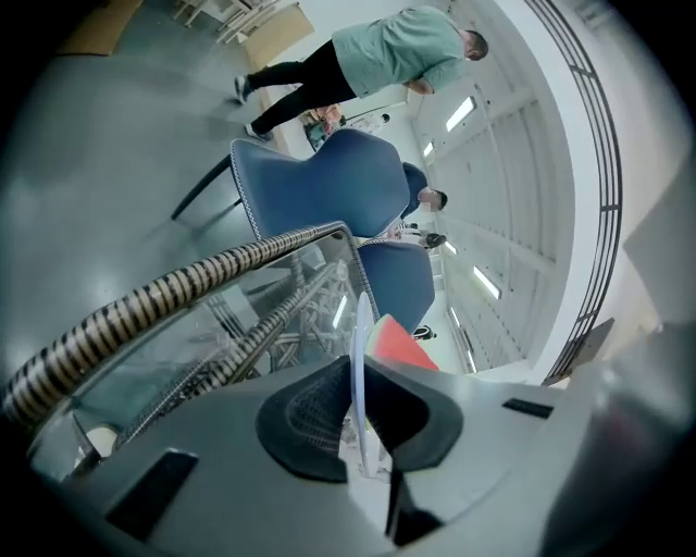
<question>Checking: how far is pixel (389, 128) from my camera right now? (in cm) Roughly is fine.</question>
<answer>416 cm.</answer>
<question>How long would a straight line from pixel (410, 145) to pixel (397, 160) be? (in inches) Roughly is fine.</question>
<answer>221 in.</answer>
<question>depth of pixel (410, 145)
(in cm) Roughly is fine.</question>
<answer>432 cm.</answer>
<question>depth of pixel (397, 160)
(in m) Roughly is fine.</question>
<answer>0.59 m.</answer>
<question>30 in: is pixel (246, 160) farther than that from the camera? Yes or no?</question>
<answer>No.</answer>
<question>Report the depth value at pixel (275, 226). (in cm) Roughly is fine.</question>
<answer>41 cm.</answer>
